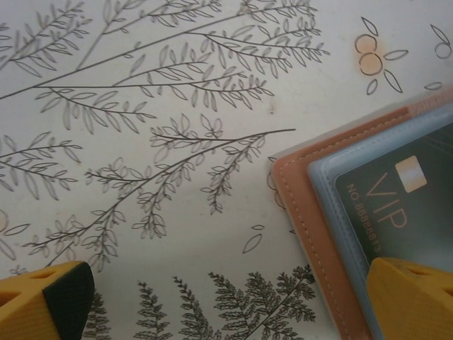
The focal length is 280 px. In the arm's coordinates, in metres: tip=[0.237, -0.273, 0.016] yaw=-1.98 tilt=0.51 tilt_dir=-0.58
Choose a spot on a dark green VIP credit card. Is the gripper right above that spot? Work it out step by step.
Dark green VIP credit card: pixel (397, 197)
Going straight down, the gripper lands at: (226, 266)
Error right in the image ~ 0.060 m
Error up in the image ~ 0.024 m
Image right, in the arm's axes = (cos(yaw), sin(yaw)) = (cos(-1.98), sin(-1.98)) = (-0.398, -0.917)
Image up, in the arm's axes = (-sin(yaw), cos(yaw)) = (0.917, -0.398)
Move = error right * image right + error up * image up = 0.060 * (-0.398, -0.917) + 0.024 * (0.917, -0.398) = (-0.002, -0.065) m
Goal = tip + move = (0.237, -0.273) + (-0.002, -0.065) = (0.235, -0.338) m
Length of the move = sqrt((-0.002)**2 + (-0.065)**2) = 0.065 m
Lined up (within 0.02 m)? 0.065 >= 0.02, so no
